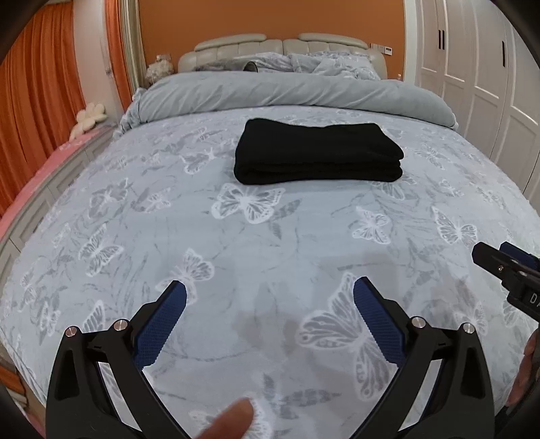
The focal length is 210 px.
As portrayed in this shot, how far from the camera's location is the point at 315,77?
0.761 metres

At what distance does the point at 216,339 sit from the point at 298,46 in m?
1.924

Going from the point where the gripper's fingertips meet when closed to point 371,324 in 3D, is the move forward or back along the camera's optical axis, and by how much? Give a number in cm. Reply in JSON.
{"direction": "back", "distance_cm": 4.6}

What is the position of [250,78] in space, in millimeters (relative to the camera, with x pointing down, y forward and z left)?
(-656, 804, 86)

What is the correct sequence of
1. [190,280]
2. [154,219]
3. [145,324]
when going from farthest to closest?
1. [154,219]
2. [190,280]
3. [145,324]

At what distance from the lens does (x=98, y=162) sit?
1.869 ft

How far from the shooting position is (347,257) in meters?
0.238

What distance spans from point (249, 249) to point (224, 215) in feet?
0.258

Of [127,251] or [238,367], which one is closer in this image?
[238,367]

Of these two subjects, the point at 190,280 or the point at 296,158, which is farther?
the point at 296,158

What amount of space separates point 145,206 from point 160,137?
42.1 cm

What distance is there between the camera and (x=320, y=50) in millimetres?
1246

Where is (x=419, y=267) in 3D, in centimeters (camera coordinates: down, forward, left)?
(6.2, 21.2, -19.5)

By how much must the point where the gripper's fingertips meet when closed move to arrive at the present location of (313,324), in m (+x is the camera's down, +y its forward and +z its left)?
(0.069, 0.054, -0.044)

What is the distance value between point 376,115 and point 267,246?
77.7 cm

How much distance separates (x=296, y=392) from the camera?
0.135 metres

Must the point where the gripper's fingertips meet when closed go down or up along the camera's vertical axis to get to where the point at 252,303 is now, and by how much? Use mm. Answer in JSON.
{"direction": "down", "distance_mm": 54}

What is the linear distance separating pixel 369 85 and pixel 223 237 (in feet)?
3.007

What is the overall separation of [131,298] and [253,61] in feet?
4.614

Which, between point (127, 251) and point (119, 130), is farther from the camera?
point (119, 130)

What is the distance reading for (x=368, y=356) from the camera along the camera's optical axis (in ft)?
0.495

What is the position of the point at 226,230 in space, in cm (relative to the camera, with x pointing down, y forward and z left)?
(1.5, 28.5, 5.9)

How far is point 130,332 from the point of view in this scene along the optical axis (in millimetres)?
60

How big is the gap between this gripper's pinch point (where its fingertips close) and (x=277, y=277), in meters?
0.102

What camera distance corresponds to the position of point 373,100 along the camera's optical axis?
0.710m

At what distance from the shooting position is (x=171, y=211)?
0.323 m

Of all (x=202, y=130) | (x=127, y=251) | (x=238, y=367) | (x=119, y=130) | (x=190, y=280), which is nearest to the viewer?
(x=238, y=367)
